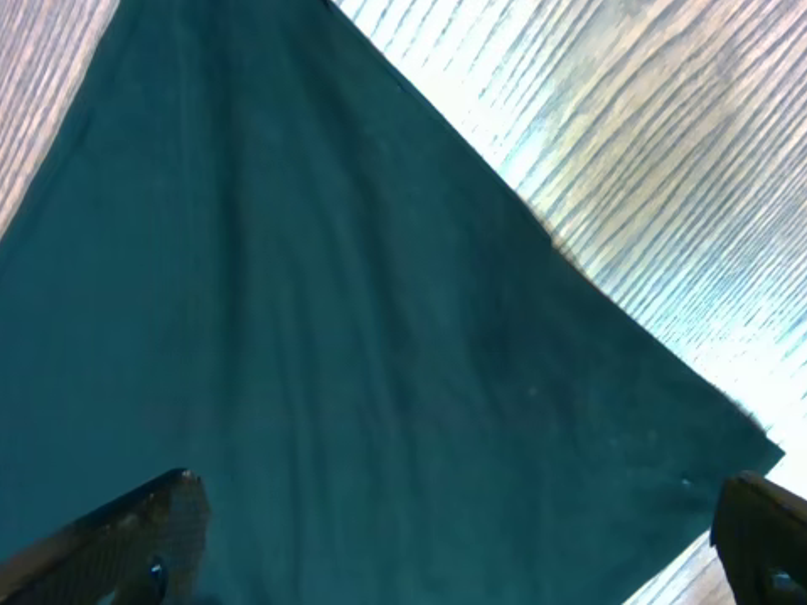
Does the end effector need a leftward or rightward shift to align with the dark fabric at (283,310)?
left
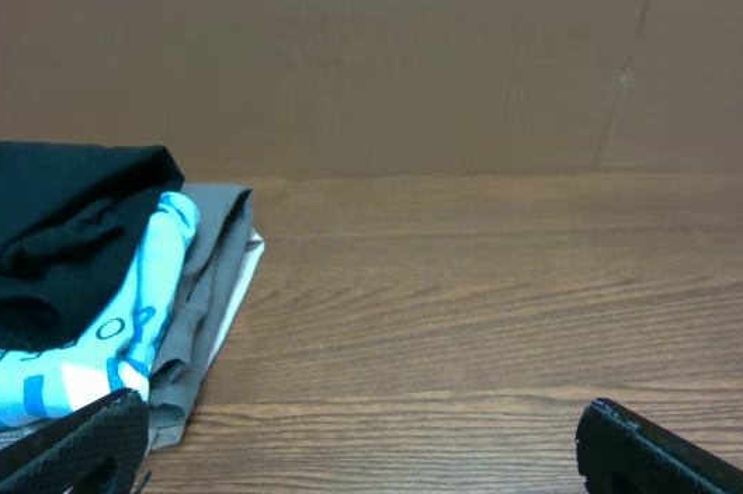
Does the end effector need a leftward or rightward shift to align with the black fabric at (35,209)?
left
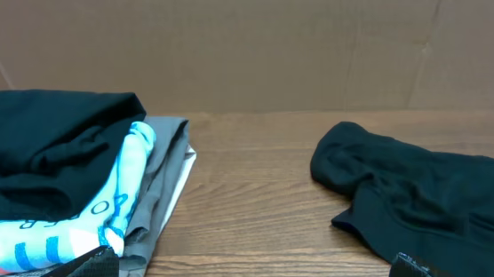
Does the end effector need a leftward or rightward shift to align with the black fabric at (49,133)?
left
